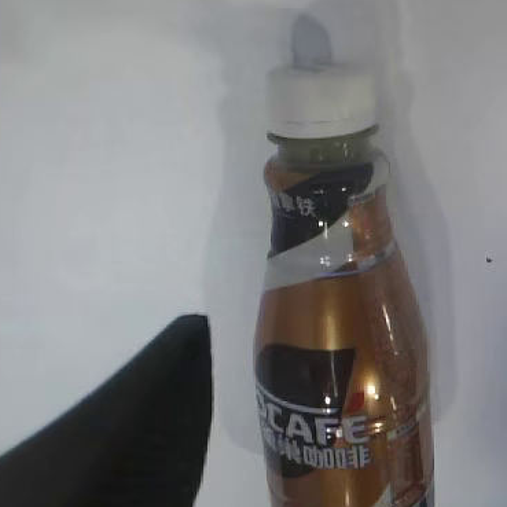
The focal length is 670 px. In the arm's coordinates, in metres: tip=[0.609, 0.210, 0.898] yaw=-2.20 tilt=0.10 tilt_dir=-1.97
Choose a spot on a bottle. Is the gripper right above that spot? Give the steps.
Bottle: at (342, 374)
Spot straight below the gripper: (337, 200)
Offset right in the image ≈ 0.001 m
Offset up in the image ≈ -0.049 m
Image right, in the arm's axes = (cos(yaw), sin(yaw)) = (cos(-2.20), sin(-2.20)) = (-0.589, -0.808)
Image up, in the arm's axes = (-sin(yaw), cos(yaw)) = (0.808, -0.589)
Move = offset right × image right + offset up × image up = 0.001 × (-0.589, -0.808) + (-0.049) × (0.808, -0.589) = (-0.040, 0.028) m
Target = tip + move = (0.609, 0.210) + (-0.040, 0.028) = (0.569, 0.238) m
Length of the move = √((-0.040)² + 0.028²) = 0.049 m
Lined up (within 0.02 m)? 0.049 ≥ 0.02, so no
